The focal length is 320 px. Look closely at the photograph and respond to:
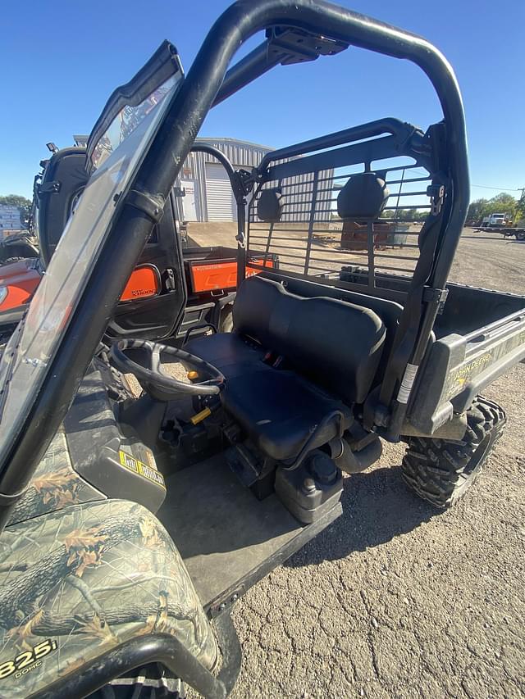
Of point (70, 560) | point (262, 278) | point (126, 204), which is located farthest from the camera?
point (262, 278)

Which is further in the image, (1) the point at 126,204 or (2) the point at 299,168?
(2) the point at 299,168

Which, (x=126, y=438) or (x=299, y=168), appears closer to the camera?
(x=126, y=438)

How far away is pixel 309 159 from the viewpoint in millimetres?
1818

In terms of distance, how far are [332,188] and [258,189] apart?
685mm

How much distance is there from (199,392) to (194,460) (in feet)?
2.53

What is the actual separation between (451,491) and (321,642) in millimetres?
1160

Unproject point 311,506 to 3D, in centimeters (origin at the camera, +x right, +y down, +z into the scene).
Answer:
(23, 75, 151)

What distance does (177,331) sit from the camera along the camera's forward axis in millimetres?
3840

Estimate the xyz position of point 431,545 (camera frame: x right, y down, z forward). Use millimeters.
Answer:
(1026, 1188, 1910)

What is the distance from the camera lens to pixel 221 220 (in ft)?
58.2

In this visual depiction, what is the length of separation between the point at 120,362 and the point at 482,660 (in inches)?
81.8

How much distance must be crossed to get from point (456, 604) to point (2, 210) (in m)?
16.1

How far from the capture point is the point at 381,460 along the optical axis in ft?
8.45

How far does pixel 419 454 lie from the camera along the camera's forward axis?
2070 mm

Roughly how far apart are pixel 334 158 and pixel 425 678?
2.47 meters

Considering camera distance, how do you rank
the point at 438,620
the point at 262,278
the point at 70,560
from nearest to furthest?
the point at 70,560, the point at 438,620, the point at 262,278

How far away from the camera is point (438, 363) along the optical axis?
1.35 meters

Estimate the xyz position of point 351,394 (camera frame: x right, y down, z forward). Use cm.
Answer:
(47, 24, 165)

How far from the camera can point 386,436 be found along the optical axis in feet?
5.11

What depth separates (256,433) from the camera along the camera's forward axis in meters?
1.50

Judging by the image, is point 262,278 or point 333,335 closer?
point 333,335

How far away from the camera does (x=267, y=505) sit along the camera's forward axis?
1.66 meters
